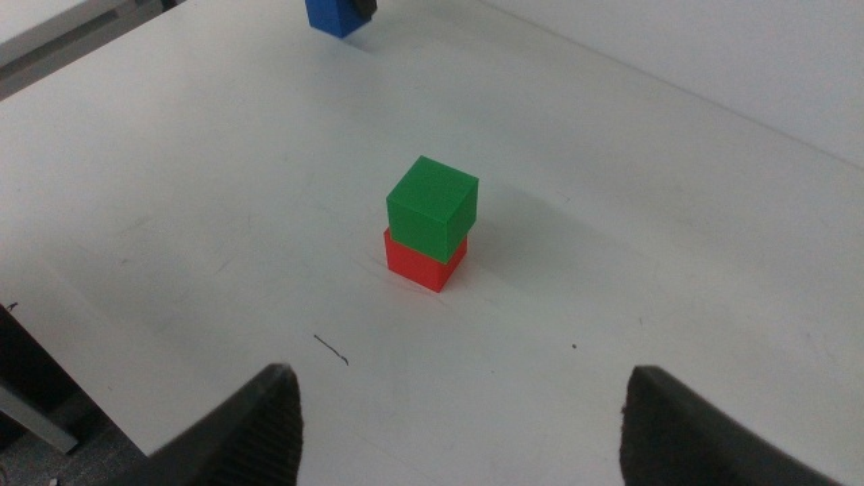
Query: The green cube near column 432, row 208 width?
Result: About 6.7 centimetres, judging by the image.
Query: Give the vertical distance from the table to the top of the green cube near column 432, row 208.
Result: Its top is 9.7 centimetres up.
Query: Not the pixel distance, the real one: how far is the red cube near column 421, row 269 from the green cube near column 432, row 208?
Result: 7.4 centimetres or so.
